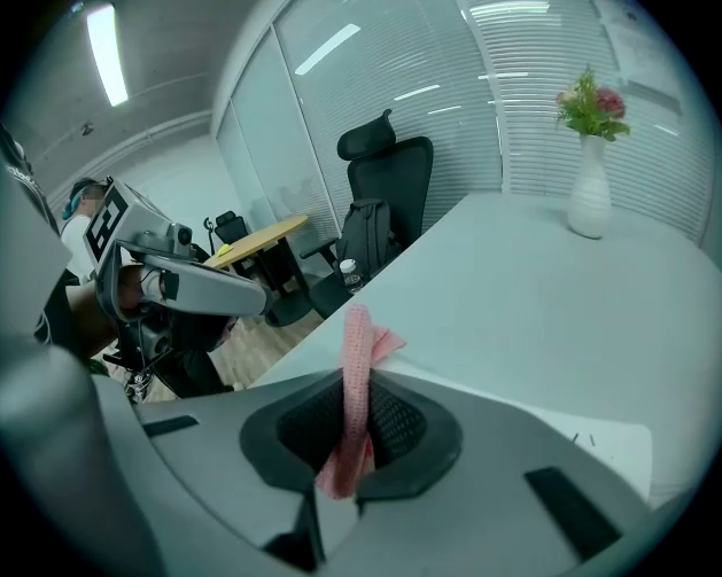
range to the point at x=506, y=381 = 10.6 cm.
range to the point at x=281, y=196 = 162.2 cm.
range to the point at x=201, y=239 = 230.8 cm.
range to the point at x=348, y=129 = 79.7 cm.
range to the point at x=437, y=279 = 23.7 cm.
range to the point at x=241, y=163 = 174.3 cm.
